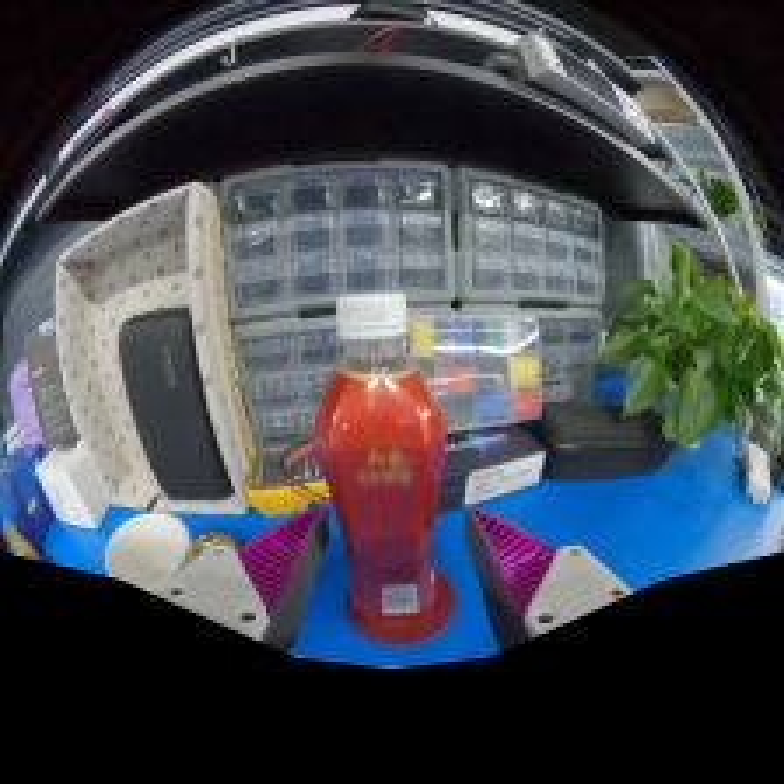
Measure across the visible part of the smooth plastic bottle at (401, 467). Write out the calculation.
Actual span ≈ 5.1 cm
Endpoints: (324, 471), (443, 466)
Span in pixels = √((443 − 324)² + (471 − 466)²) = 119 px
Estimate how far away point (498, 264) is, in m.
0.357
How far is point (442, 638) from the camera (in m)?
0.166
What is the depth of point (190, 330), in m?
0.230
